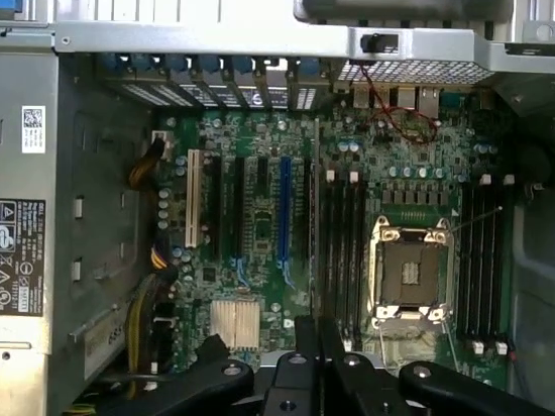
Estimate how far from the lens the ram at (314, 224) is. Maybe 0.355 m.
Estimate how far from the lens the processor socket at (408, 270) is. Maybe 0.361 m.
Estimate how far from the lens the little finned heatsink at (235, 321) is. Maybe 0.356 m.
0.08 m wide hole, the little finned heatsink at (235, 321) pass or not yes
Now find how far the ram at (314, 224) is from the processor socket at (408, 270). It's about 0.096 m.
